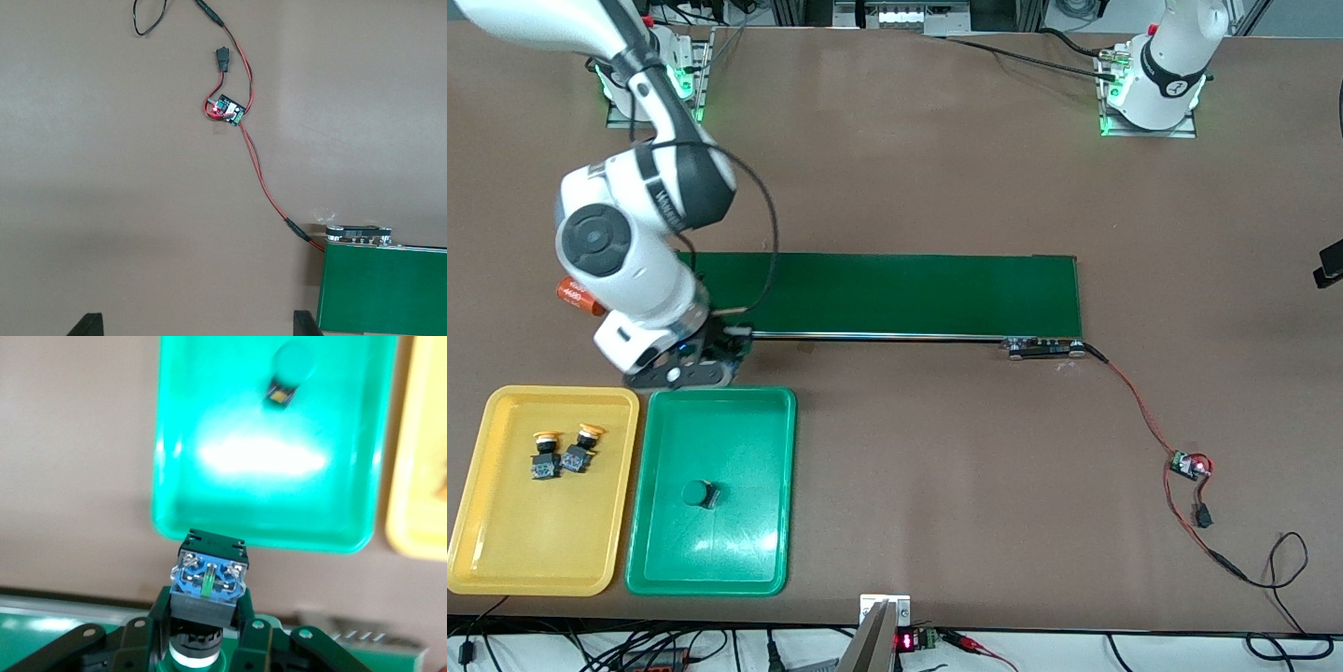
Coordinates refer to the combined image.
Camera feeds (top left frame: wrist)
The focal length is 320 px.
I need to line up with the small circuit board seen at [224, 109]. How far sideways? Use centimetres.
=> Right: 1.6 cm.
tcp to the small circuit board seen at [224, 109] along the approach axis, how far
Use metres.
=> 0.398 m.
